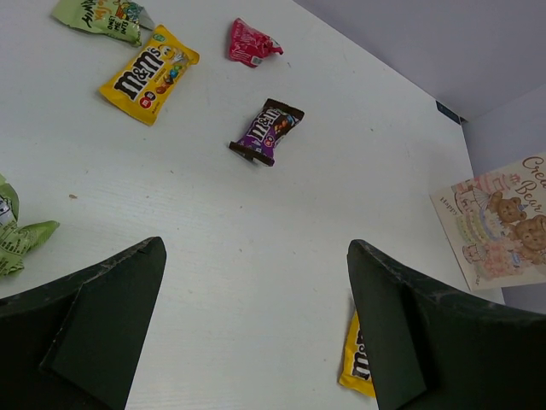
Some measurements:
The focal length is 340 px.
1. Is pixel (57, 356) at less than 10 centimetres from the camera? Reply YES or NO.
YES
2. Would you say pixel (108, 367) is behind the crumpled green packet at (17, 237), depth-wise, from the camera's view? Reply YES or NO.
NO
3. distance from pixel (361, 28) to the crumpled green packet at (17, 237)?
712 millimetres
